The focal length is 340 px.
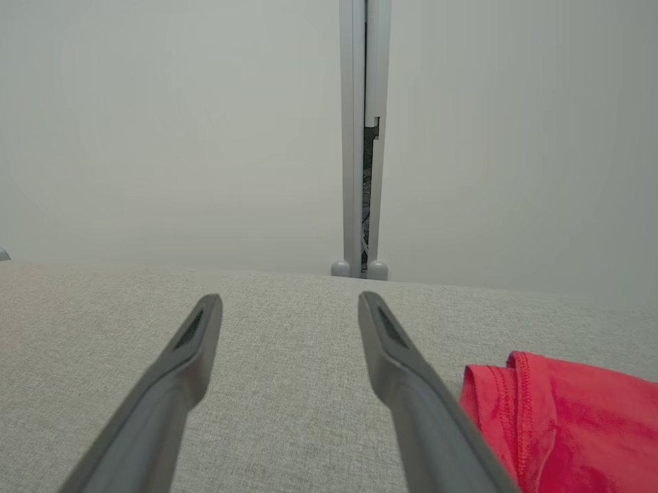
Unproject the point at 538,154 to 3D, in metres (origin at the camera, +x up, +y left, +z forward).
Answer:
(0.137, -0.312, 0.557)

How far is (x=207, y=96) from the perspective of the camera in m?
0.585

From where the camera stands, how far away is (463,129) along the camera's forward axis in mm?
561

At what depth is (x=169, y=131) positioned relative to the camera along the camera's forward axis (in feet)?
2.040

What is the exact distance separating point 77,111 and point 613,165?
0.930 meters

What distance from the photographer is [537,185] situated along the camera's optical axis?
1.891 ft

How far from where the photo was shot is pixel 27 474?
0.167 meters

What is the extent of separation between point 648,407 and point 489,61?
1.578ft

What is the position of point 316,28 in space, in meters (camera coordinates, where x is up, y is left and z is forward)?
(0.324, 0.021, 0.525)

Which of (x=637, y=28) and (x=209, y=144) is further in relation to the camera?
(x=209, y=144)

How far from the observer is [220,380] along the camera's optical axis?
23.5cm

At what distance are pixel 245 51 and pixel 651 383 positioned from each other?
61.2 centimetres

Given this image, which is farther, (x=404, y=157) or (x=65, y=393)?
(x=404, y=157)

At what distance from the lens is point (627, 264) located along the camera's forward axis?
0.601 m

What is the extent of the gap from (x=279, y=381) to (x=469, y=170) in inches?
19.14

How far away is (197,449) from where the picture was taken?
0.186 m

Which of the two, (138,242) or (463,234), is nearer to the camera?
(463,234)

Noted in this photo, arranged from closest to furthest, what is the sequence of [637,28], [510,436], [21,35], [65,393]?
[510,436], [65,393], [637,28], [21,35]

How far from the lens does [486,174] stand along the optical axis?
1.911ft

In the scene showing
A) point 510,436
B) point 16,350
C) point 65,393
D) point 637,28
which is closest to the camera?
point 510,436

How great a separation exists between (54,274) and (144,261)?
35.4 centimetres

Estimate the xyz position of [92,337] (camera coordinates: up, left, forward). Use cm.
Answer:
(-8.3, 21.8, 28.0)

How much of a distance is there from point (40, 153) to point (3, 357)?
0.633 metres
